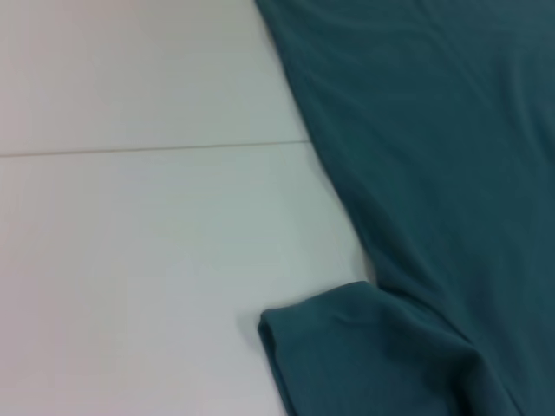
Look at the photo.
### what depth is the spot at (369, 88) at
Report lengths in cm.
42.2 centimetres

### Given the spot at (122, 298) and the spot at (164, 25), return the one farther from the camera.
the spot at (164, 25)

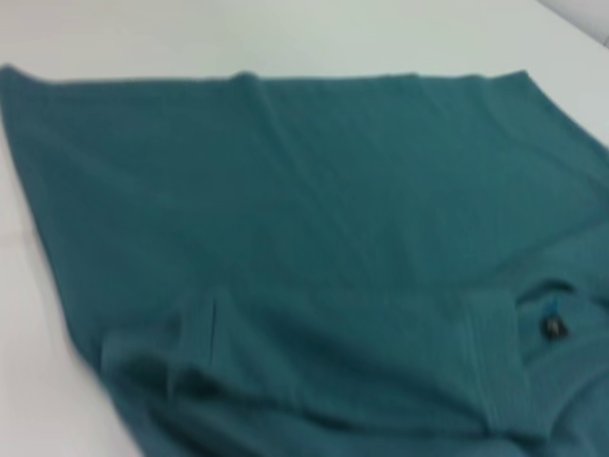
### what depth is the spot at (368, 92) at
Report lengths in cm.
53.0 centimetres

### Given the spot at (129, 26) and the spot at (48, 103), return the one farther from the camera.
the spot at (129, 26)

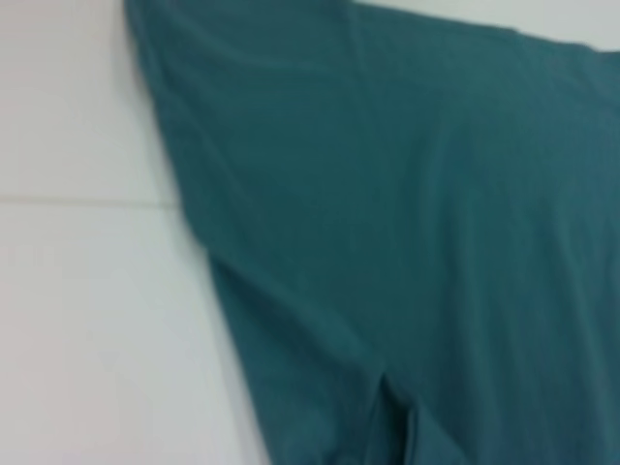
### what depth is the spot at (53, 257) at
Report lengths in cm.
26.4 centimetres

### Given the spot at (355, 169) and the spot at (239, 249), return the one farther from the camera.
the spot at (355, 169)

